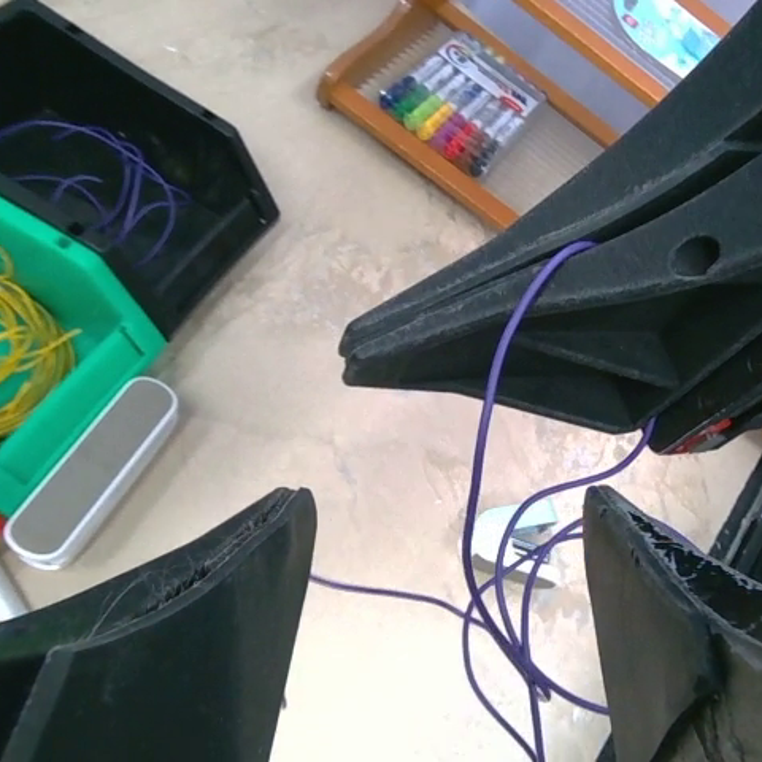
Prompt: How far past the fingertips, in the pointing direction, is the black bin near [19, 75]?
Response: About 13.3 in.

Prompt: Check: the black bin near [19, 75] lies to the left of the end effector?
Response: Yes.

